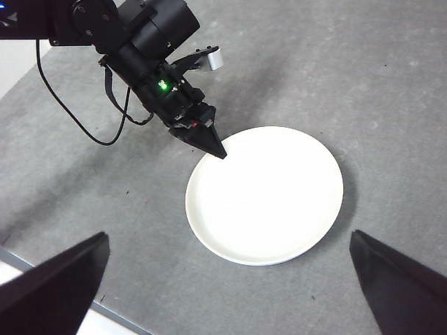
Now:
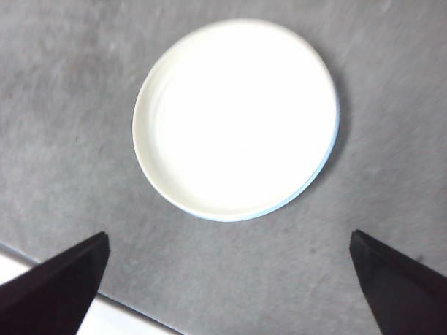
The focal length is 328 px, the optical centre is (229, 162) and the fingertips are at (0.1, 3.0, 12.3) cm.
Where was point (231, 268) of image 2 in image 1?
[246, 308]
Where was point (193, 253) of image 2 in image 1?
[214, 293]
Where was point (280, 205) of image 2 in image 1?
[291, 257]
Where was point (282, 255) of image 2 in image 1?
[288, 300]
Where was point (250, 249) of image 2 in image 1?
[263, 293]
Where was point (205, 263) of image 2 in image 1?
[224, 301]
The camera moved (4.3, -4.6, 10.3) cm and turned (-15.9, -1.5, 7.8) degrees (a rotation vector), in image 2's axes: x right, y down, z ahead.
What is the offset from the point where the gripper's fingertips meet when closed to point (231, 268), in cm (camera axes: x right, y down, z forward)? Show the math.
Match in image 1: (246, 308)
Lens distortion: small
Without the rotation = (246, 308) rotated by (15.9, 1.5, -7.8) degrees = (265, 205)
Shift in y = 205 - 268 = -63 px
Pixels from centre = 205 - 162 = 43 px
Depth = (focal length × move down - pixels from centre × move ahead) / shift = (328 × (-4.6) - 43 × 10.3) / (-63) = (-1508.8 - 442.9) / (-63) = -1951.7 / (-63) = 31.0 cm
Right of the camera = (x - centre x) × depth / focal length = (231 - 229) × 31.0 / 328 = 0.2 cm
Down from the camera = (y - centre y) × depth / focal length = (268 - 162) × 31.0 / 328 = 10.0 cm
Offset = (right, down, depth) - fingertips = (0.2, 10.0, 31.0) - (0.1, 3.0, 12.3) = (0.1, 7.0, 18.7) cm
Between the fingers? no
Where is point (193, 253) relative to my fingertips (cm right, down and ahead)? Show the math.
Match in image 1: (214, 293)
Lens distortion: small
Without the rotation = (214, 293) rotated by (15.9, 1.5, -7.8) degrees = (234, 196)
Shift in y = 196 - 253 = -57 px
Pixels from centre = 196 - 162 = 34 px
Depth = (focal length × move down - pixels from centre × move ahead) / shift = (328 × (-4.6) - 34 × 10.3) / (-57) = (-1508.8 - 350.2) / (-57) = -1859 / (-57) = 32.6 cm
Right of the camera = (x - centre x) × depth / focal length = (193 - 229) × 32.6 / 328 = -3.6 cm
Down from the camera = (y - centre y) × depth / focal length = (253 - 162) × 32.6 / 328 = 9.0 cm
Offset = (right, down, depth) - fingertips = (-3.6, 9.0, 32.6) - (0.1, 3.0, 12.3) = (-3.7, 6.0, 20.3) cm
Between the fingers? no
